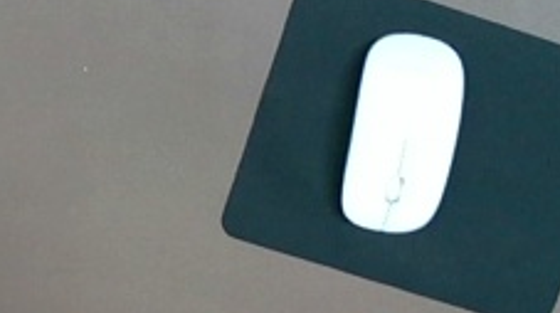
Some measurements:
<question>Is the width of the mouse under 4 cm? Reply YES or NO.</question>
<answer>NO</answer>
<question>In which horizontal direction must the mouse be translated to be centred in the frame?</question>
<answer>left</answer>
